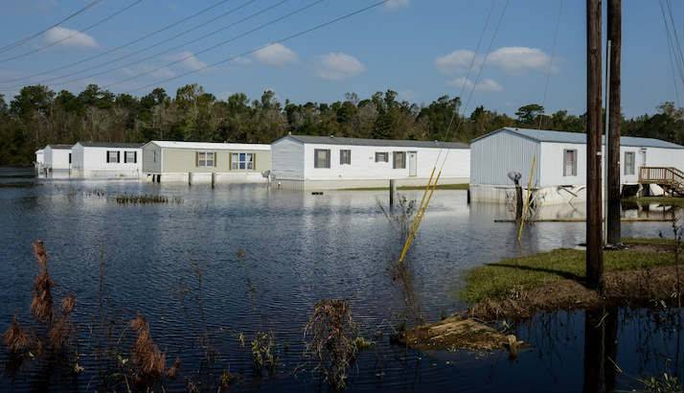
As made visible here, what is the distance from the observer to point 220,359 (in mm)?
9367

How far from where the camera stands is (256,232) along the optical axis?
76.6ft

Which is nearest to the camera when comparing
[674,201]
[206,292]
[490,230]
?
[206,292]

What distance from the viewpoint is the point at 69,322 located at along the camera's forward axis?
35.4 ft

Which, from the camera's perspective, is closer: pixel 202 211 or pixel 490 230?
pixel 490 230

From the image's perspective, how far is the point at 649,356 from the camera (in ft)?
32.6

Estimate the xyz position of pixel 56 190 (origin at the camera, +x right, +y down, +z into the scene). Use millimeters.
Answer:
(-18890, -411, 45219)

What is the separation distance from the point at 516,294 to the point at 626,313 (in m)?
1.89

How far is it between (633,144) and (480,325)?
112ft

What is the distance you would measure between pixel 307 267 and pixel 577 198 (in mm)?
24280

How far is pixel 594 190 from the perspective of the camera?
1266cm

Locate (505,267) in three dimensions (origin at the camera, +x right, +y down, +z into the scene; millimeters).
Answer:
(3739, 1634, 15672)

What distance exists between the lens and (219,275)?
15320 mm

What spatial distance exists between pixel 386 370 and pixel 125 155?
6597cm

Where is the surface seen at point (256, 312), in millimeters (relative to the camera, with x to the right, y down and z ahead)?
(-1483, 2014, 11844)

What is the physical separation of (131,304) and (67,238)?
10126 millimetres

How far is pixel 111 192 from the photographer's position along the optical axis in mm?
43594

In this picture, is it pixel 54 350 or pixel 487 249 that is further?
pixel 487 249

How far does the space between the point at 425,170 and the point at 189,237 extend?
114 feet

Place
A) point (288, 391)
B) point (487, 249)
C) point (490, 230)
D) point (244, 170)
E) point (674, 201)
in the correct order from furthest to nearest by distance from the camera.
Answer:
point (244, 170) → point (674, 201) → point (490, 230) → point (487, 249) → point (288, 391)

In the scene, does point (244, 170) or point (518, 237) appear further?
point (244, 170)

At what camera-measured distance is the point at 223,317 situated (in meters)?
11.5

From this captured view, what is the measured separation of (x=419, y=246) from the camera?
19828mm
